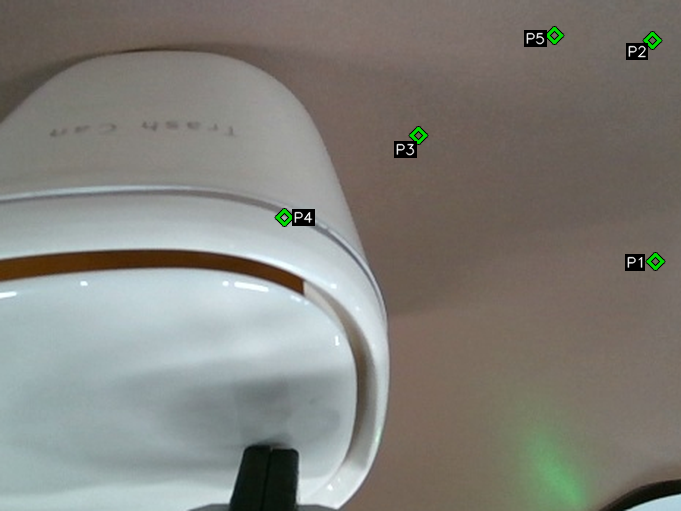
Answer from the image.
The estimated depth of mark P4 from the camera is 12 cm.
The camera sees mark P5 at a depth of 24 cm.
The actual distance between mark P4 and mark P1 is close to 27 cm.
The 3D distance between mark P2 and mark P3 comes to 10 cm.
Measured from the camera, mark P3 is 25 cm away.
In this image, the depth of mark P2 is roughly 24 cm.
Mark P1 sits 32 cm from the camera.
